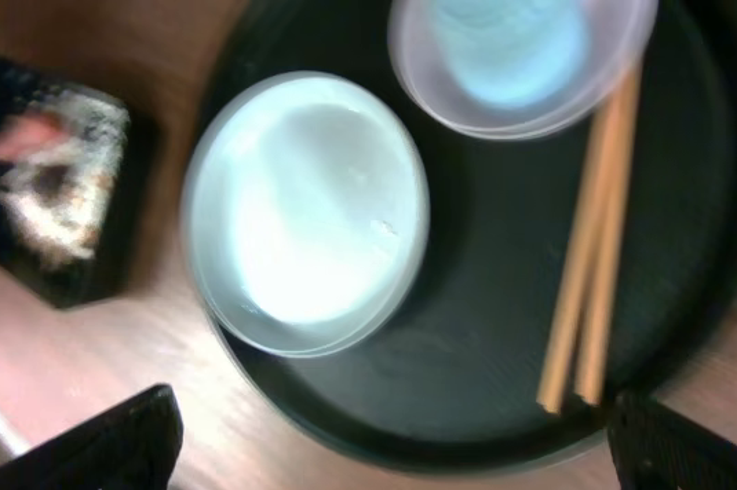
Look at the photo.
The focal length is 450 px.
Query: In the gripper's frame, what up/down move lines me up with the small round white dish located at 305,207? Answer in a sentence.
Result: The up/down offset of the small round white dish located at 305,207 from the tool axis, in the gripper's own frame, is 3.8 centimeters down.
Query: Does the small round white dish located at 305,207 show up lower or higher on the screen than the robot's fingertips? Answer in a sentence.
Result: The small round white dish located at 305,207 is higher in the photo.
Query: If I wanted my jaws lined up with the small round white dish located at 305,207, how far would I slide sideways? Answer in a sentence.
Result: Seen from the wrist camera, the small round white dish located at 305,207 is offset from the fingertips by 6.2 centimeters to the left.
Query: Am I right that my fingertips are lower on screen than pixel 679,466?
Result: No.
